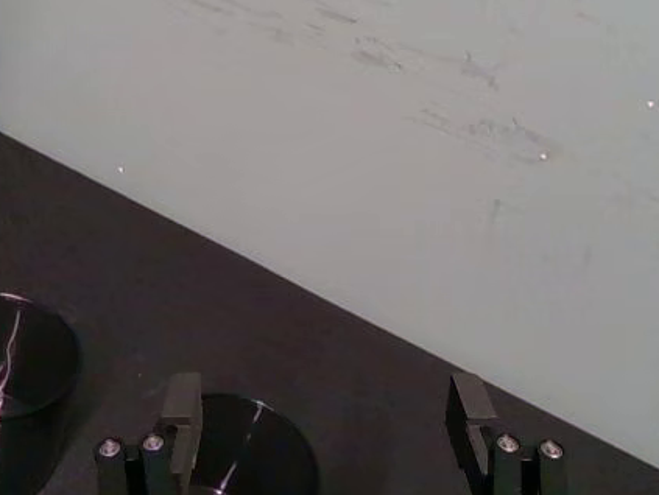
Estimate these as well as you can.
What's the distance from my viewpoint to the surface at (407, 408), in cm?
37.4 cm
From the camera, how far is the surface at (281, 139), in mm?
412 mm
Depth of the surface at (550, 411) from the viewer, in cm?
43.6 cm
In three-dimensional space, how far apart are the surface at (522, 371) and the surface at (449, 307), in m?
0.067 m
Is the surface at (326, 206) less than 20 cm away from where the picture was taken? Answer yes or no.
no
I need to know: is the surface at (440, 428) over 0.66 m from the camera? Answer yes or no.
no
